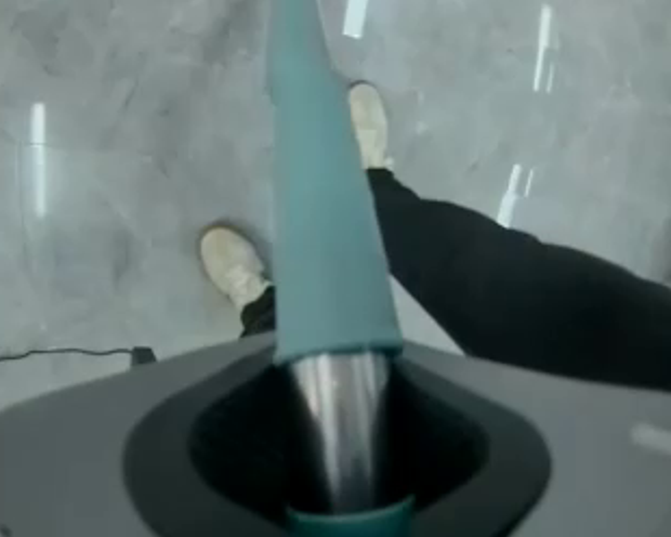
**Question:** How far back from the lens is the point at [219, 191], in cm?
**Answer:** It's 54.7 cm away.

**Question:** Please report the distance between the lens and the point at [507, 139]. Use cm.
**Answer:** Roughly 66.4 cm from the viewpoint.

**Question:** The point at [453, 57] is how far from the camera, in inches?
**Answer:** 21.3 in.

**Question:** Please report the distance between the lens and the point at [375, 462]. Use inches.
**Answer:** Roughly 3.6 in from the viewpoint.

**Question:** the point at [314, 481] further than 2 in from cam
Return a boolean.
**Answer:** true

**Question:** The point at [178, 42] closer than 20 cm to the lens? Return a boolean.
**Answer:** false

